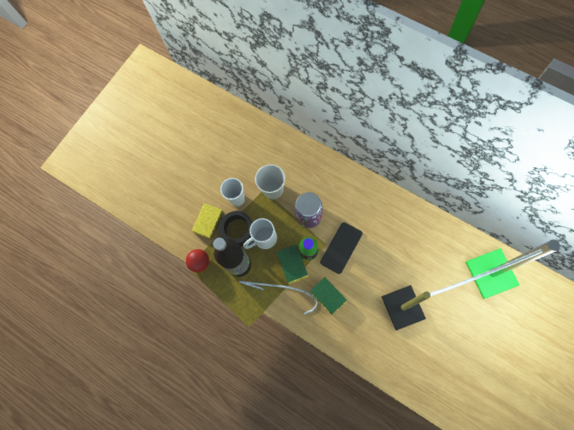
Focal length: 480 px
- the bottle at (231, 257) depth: 1.26 meters
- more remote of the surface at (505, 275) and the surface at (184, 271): The surface at (184, 271)
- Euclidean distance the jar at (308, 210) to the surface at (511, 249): 0.63 meters
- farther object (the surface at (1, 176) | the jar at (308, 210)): The surface at (1, 176)
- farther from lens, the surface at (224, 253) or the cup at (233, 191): The cup at (233, 191)
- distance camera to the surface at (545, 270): 1.40 meters
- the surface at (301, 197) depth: 1.38 meters
